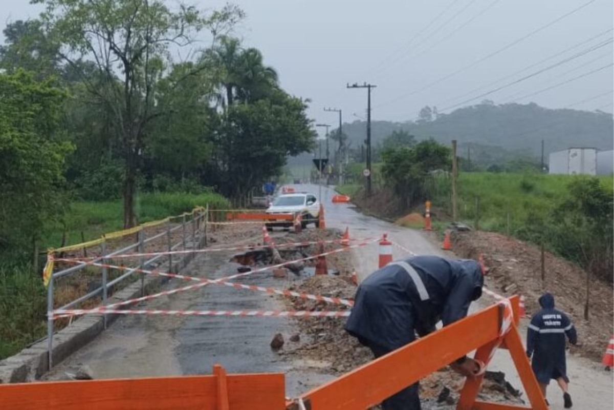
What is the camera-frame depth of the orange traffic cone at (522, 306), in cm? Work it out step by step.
Edges: (521, 295), (522, 317)
Real span across the line of sight ≈ 39.3 cm
Apparent span = √((522 - 521)² + (317 - 295)²) = 22 px
Focal length ≈ 770 px
Distance from the camera = focal length × real span / apparent span = 770 × 39.3 / 22 = 1375.5 cm
